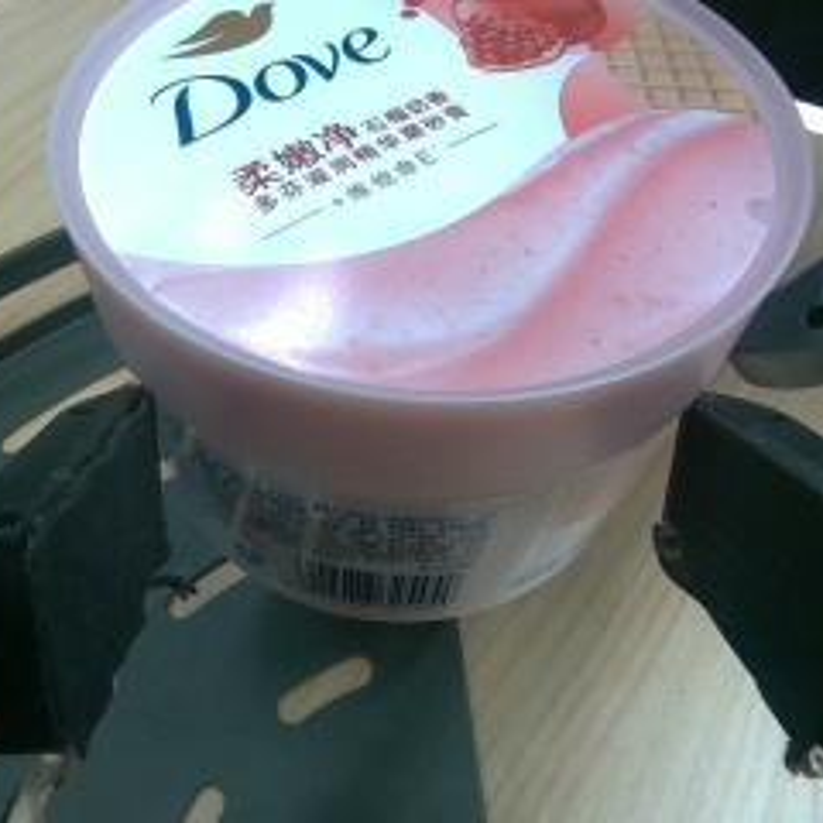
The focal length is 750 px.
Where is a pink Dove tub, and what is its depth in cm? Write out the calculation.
Location: (440, 214)
Edge pixels: (101, 310), (752, 310)
Span in pixels = 752 − 101 = 651 px
Real span ≈ 6.5 cm
Depth = focal length × real span / span in pixels = 750 × 6.5 / 651 = 7.5 cm
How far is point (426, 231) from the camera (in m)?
0.075
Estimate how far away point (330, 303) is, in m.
0.071
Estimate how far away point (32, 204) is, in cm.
29.9
